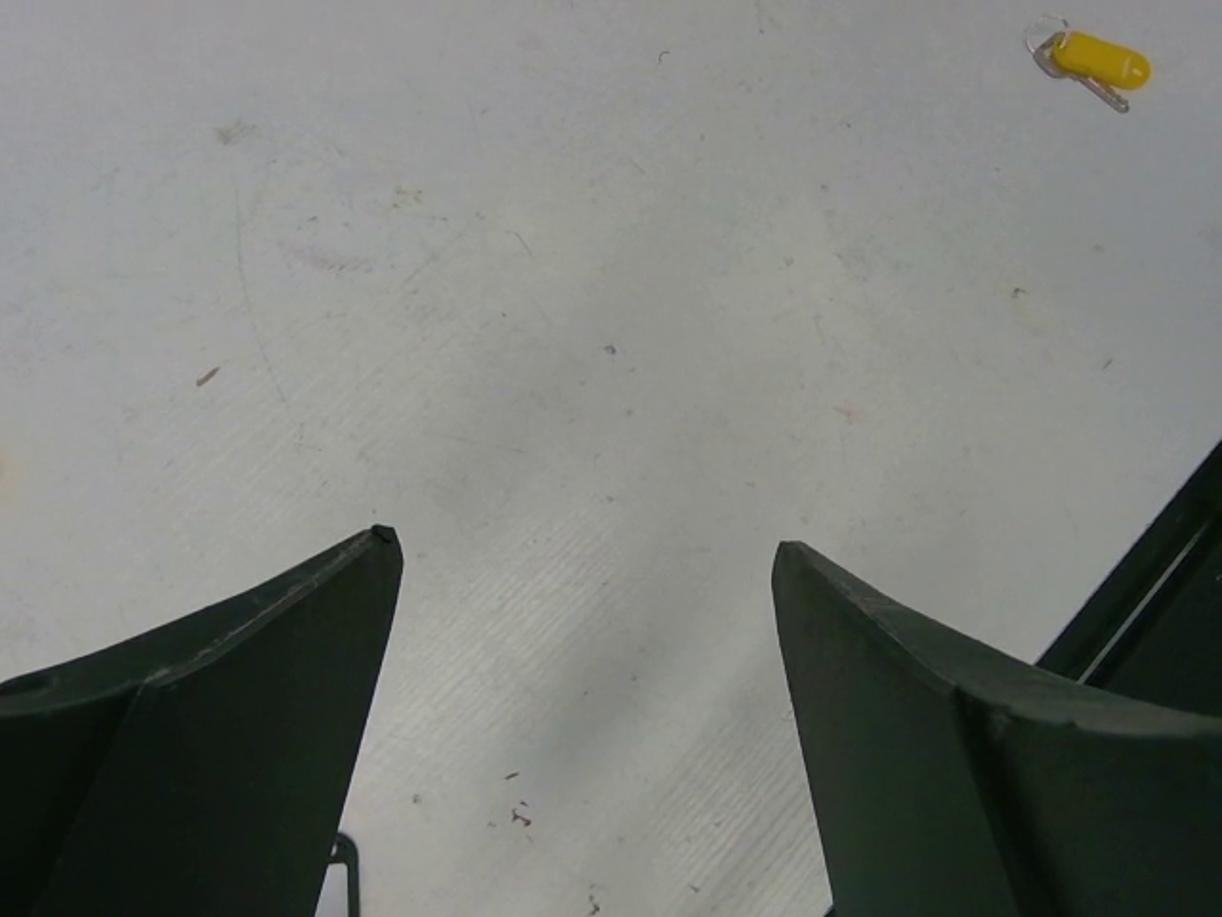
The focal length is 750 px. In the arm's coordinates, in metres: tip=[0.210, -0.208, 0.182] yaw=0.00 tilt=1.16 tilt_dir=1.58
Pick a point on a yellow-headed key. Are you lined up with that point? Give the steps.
Yellow-headed key: at (1083, 56)
Where the gripper would land if lowered vertically: (602, 619)
Error right in the picture ≈ 0.234 m
Error up in the picture ≈ 0.274 m
Picture right, in the arm's axes = (cos(yaw), sin(yaw)) = (cos(0.00), sin(0.00)) = (1.000, 0.000)
Picture up, in the arm's axes = (-sin(yaw), cos(yaw)) = (0.000, 1.000)
Move = error right · picture right + error up · picture up = 0.234 · (1.000, 0.000) + 0.274 · (0.000, 1.000) = (0.234, 0.274) m
Target = tip + move = (0.210, -0.208) + (0.234, 0.274) = (0.444, 0.066) m
Length of the move = √(0.234² + 0.274²) = 0.360 m
Lined up (within 0.02 m)? 0.360 ≥ 0.02, so no
